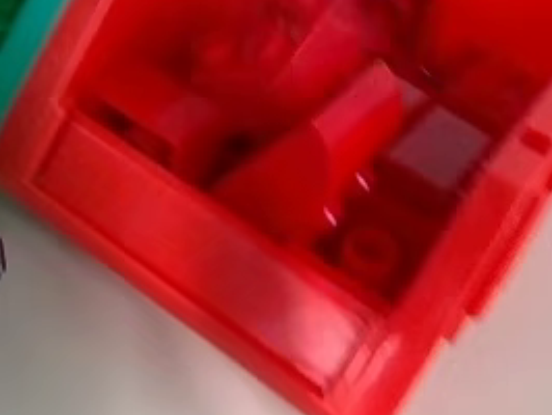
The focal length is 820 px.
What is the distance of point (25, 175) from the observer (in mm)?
204

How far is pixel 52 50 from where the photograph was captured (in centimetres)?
20.1

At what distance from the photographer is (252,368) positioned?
19.3cm

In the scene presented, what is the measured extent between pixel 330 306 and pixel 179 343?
0.051 meters

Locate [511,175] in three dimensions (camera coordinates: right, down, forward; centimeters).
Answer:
(4.8, -0.7, 17.1)

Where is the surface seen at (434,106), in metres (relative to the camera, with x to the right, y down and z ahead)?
(0.044, -0.028, 0.230)

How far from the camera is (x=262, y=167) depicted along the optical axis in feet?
0.650

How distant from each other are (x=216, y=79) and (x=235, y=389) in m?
0.081

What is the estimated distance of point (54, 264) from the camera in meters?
0.225

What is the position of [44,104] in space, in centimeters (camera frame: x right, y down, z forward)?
(-5.8, -2.6, 20.2)

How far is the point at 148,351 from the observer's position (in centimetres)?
21.1

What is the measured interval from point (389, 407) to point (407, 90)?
9.3cm

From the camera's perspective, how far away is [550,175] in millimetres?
183

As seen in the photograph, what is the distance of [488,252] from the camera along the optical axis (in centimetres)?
17.0

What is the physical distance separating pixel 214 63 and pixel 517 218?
0.304 ft

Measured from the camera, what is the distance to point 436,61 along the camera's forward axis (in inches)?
11.31

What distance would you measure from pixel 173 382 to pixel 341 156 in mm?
71
